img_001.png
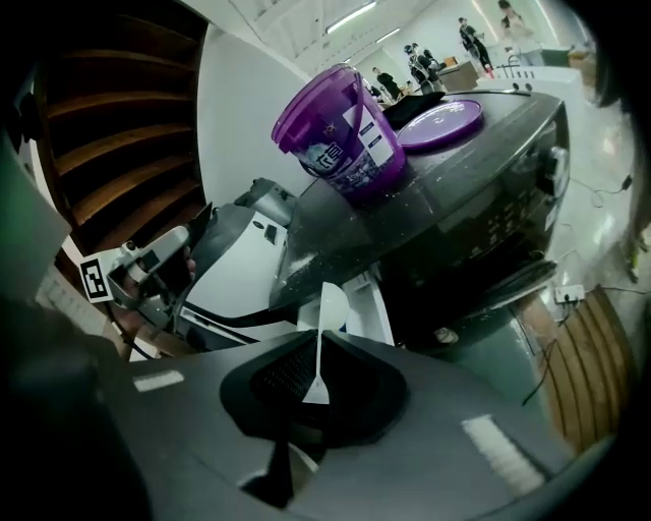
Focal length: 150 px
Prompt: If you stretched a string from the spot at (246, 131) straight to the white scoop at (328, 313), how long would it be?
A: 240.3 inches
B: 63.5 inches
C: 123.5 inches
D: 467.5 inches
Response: B

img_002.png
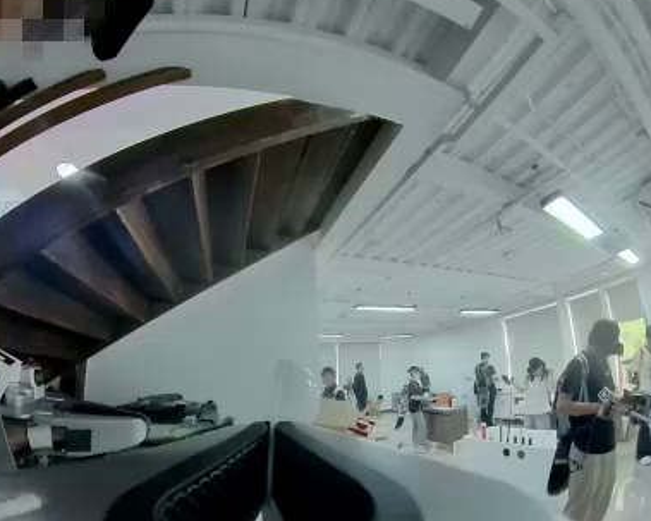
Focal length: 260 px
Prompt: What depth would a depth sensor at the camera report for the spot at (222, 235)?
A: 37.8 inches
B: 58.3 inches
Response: B

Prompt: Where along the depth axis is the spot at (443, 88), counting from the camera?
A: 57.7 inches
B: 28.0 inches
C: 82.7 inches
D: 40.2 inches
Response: D

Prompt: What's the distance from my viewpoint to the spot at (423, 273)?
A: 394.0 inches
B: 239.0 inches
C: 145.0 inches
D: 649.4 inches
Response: C

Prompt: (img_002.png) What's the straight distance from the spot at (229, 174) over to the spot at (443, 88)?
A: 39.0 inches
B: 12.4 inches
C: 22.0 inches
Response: A

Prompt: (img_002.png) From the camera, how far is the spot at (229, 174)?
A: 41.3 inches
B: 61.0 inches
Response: A

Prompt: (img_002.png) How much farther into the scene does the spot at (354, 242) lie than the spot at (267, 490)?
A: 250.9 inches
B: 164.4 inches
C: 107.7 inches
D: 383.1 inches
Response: C

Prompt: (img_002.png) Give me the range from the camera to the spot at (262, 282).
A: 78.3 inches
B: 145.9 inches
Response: A

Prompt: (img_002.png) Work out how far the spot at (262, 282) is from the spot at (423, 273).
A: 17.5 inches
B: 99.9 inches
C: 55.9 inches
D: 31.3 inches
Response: B

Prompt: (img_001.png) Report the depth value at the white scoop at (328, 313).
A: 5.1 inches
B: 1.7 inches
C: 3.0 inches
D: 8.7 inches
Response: A

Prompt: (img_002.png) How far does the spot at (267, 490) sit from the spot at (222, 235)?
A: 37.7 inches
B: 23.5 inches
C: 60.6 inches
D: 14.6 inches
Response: C

